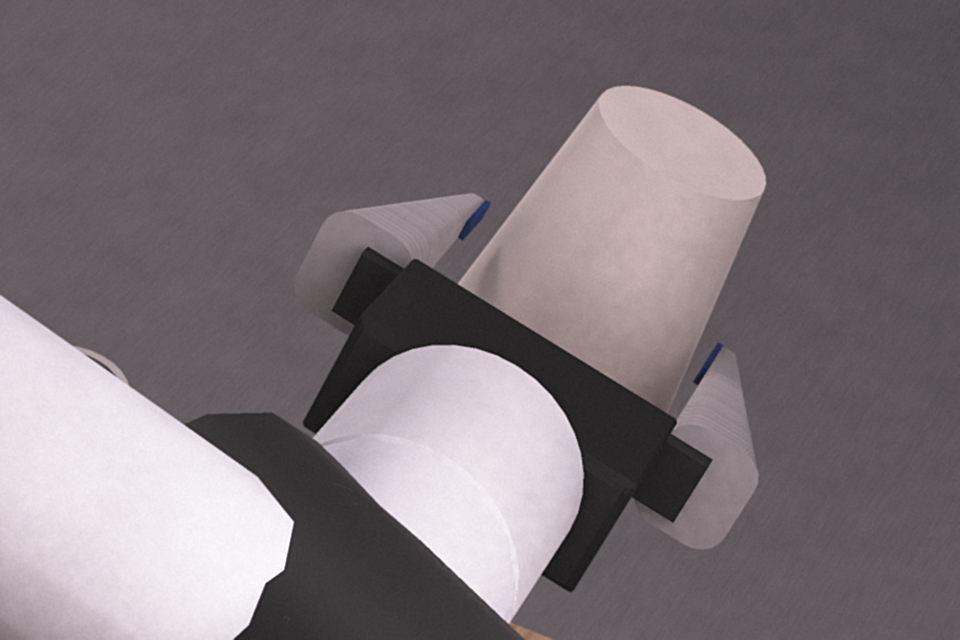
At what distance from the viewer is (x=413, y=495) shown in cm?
77.4

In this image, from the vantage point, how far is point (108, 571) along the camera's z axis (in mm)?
692

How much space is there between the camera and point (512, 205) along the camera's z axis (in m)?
2.895

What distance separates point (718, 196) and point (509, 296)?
0.079 metres

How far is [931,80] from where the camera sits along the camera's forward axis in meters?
3.079

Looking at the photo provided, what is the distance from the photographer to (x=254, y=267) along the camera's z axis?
281.0 centimetres

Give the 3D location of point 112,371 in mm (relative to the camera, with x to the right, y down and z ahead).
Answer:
(-144, 20, 1170)

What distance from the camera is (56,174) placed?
9.577ft

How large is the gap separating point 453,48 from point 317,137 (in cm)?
21.3

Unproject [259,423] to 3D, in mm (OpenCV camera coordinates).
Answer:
(-57, 27, 763)

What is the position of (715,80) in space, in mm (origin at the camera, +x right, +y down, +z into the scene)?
(243, -247, 3071)

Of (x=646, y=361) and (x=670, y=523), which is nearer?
(x=670, y=523)

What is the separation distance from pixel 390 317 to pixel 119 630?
0.662 ft

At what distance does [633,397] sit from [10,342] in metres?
0.261

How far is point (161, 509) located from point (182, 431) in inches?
1.22

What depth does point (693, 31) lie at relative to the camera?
10.306 ft

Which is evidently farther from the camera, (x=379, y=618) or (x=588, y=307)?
(x=588, y=307)

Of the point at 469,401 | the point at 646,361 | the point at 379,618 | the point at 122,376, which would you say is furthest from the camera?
the point at 122,376

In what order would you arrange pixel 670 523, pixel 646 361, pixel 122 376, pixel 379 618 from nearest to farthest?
pixel 379 618 → pixel 670 523 → pixel 646 361 → pixel 122 376

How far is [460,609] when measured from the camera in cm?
71.4

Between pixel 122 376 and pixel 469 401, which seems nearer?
pixel 469 401

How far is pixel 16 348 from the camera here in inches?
27.29

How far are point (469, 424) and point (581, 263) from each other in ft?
0.571
